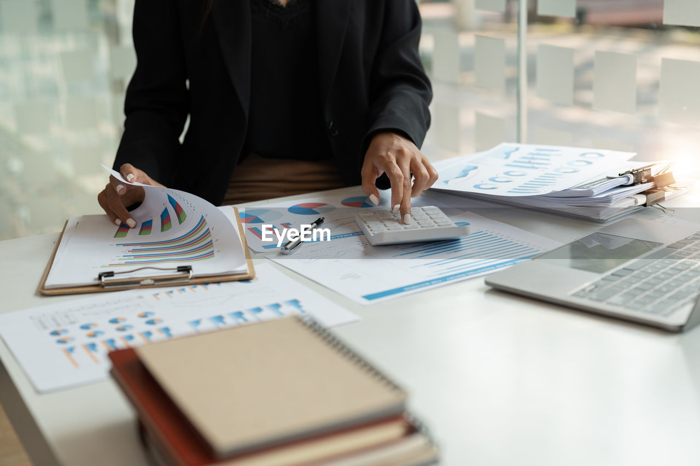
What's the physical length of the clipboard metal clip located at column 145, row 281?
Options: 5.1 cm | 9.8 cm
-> 9.8 cm
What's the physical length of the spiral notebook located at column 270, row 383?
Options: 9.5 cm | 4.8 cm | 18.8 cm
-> 18.8 cm
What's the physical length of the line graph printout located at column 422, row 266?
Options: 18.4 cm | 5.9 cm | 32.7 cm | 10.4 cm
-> 32.7 cm
